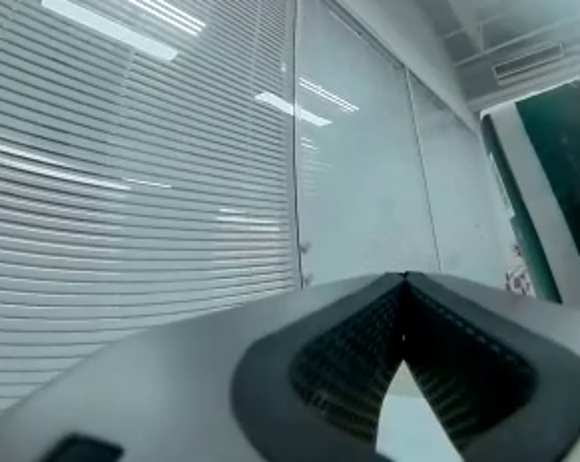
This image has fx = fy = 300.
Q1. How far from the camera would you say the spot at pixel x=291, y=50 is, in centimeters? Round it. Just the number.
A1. 105

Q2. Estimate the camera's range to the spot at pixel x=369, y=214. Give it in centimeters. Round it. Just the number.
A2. 126

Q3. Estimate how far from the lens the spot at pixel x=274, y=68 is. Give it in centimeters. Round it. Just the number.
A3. 99

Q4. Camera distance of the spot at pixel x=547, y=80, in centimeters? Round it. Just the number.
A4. 239

